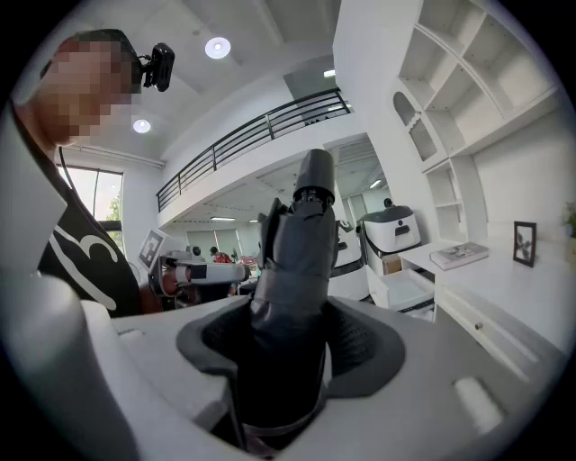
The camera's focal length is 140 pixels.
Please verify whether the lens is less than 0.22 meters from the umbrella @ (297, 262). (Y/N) Y.
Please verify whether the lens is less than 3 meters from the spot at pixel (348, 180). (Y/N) N.
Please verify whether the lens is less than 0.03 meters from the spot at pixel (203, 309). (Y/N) N.
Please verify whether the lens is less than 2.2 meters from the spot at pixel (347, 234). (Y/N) Y.
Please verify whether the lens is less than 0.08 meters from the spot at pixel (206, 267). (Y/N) N.
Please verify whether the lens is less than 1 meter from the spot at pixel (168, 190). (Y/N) N.
